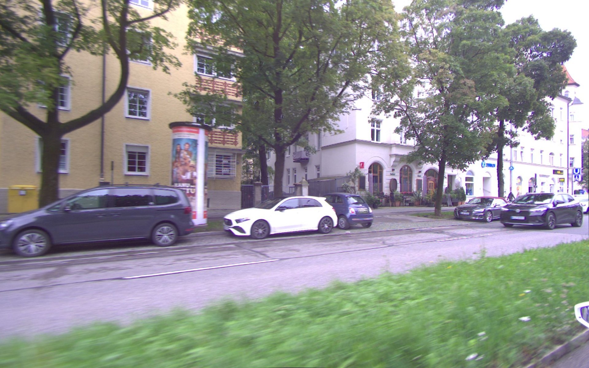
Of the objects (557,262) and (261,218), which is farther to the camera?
(261,218)

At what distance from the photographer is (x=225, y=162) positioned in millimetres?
19776

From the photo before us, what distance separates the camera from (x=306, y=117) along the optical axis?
1313 centimetres

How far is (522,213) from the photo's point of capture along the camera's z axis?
13.9 m

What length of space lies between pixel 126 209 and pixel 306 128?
7.37m

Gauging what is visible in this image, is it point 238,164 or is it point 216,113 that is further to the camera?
point 238,164

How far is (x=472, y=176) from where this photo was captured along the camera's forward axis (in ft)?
113

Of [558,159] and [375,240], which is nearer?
[375,240]

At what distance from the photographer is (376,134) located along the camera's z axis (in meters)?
27.4

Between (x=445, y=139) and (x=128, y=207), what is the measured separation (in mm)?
16293

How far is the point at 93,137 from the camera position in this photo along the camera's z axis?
15877mm

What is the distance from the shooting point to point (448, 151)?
59.3 feet

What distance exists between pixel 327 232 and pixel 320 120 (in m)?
4.81

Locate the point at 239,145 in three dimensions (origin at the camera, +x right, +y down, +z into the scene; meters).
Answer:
(-3.80, -2.58, 20.03)

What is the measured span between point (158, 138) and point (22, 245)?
11250 millimetres

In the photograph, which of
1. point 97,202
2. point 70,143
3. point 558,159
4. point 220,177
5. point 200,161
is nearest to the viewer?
point 97,202

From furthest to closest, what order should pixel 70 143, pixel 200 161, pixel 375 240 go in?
pixel 70 143 → pixel 200 161 → pixel 375 240

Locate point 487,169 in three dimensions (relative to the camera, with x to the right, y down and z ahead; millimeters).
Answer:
(22824, -1919, 36087)

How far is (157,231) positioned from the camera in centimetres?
853

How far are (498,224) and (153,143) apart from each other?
60.4 ft

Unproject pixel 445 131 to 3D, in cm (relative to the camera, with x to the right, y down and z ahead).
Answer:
(842, -297, 1706)

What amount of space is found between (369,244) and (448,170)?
27.5 meters

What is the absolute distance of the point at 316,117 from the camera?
12.6 m
